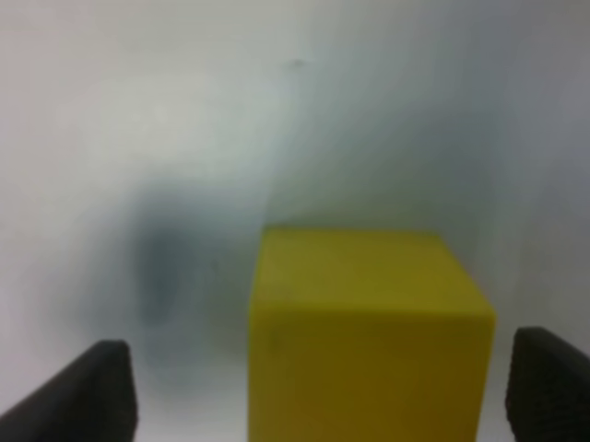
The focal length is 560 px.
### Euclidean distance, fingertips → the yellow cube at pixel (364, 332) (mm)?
32 mm

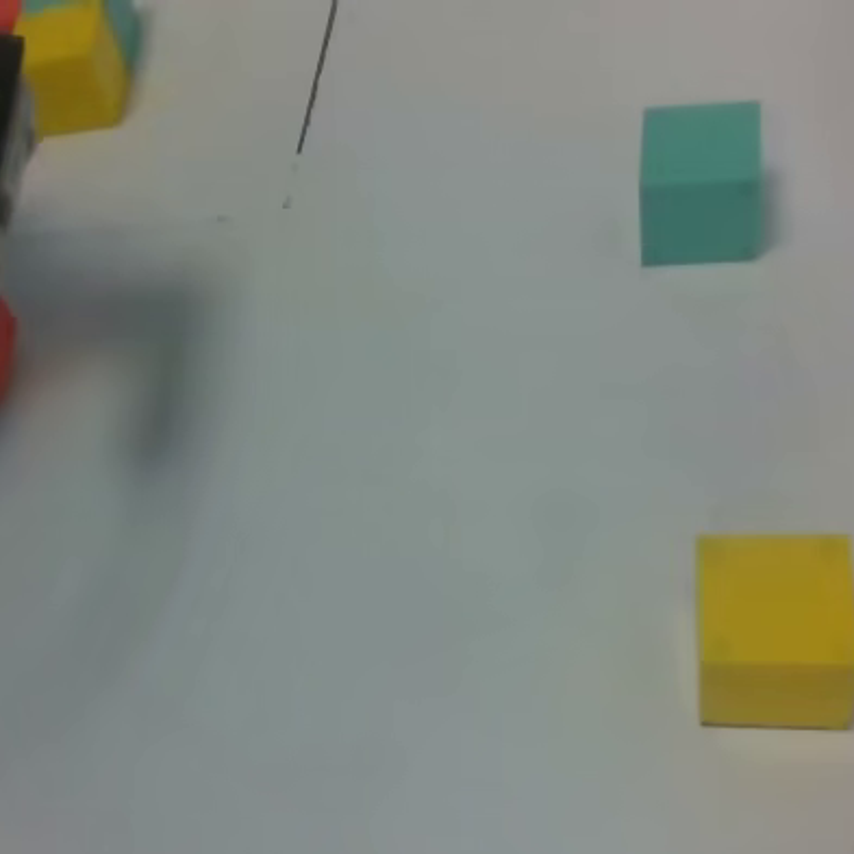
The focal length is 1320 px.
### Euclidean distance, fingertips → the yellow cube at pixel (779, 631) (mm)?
242 mm

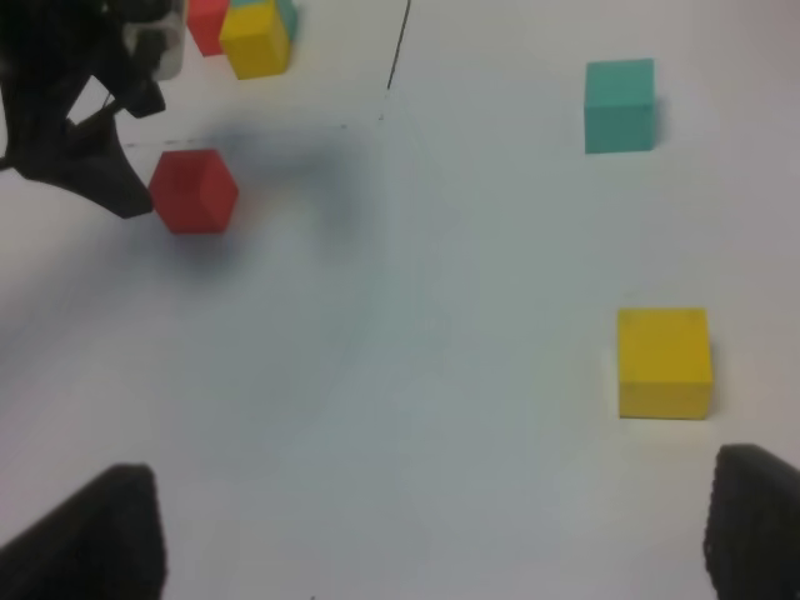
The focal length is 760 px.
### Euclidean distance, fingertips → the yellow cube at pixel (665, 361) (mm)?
243 mm

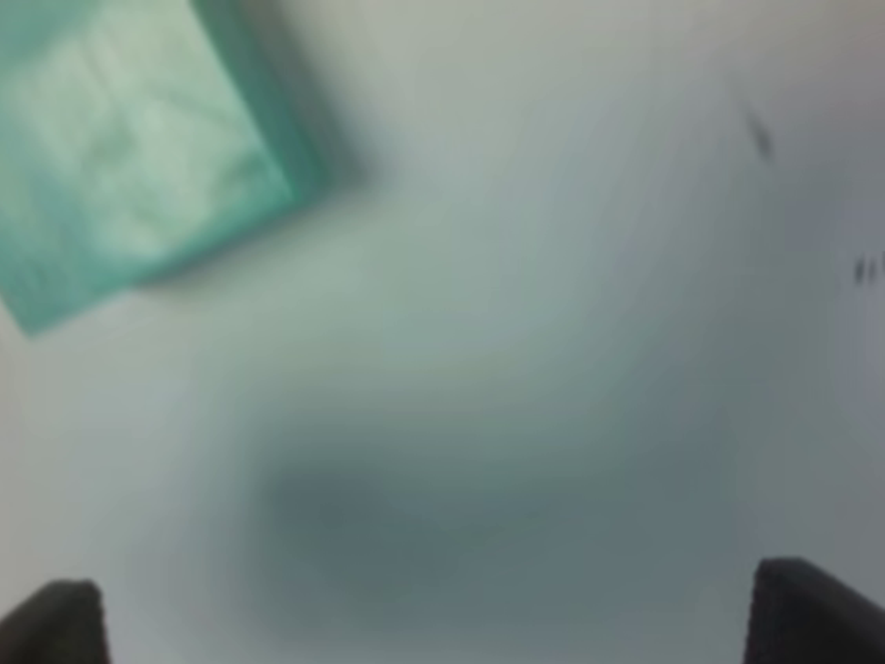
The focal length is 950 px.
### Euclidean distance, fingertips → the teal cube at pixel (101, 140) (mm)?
75 mm

